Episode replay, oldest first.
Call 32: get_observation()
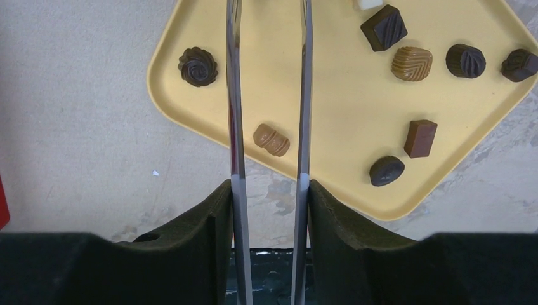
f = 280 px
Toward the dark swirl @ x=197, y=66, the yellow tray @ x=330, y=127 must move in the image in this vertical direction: up.
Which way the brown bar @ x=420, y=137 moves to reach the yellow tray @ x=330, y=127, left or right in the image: left.
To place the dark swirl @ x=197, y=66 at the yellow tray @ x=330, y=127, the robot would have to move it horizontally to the right in the image.
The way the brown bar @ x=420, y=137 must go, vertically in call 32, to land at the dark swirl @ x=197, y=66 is up.
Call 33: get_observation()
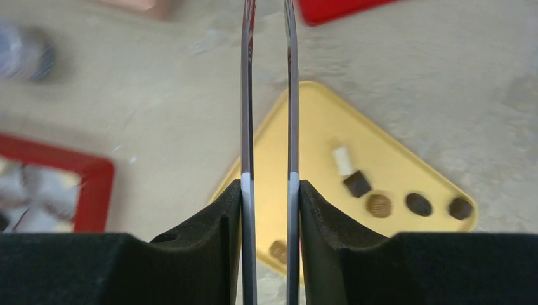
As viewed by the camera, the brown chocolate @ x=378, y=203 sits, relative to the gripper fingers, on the right.
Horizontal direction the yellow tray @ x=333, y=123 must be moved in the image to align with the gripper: left.
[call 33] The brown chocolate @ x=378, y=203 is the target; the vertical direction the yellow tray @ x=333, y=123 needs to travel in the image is down.
